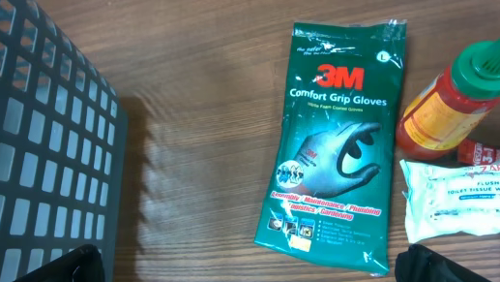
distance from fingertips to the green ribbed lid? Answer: approx. 21.5 centimeters
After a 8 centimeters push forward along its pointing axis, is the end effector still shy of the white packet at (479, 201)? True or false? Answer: true
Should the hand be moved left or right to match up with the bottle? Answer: right
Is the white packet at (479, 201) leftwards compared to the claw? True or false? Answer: false
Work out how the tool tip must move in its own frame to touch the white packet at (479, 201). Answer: 21.3 centimeters to the right; 10.2 centimeters down; 17.4 centimeters forward
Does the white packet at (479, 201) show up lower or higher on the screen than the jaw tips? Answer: higher
